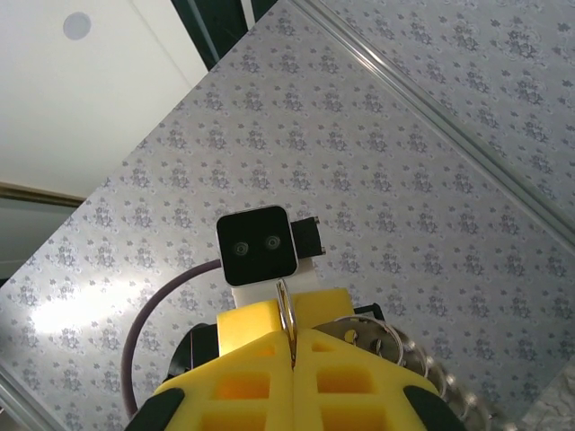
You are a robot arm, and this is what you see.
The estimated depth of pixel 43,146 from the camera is 210.1 centimeters.
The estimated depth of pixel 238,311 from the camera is 11.8 centimeters.
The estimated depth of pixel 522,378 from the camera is 71.5 centimeters.
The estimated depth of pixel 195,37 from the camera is 253.5 centimeters.
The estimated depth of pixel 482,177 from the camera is 74.9 centimeters.
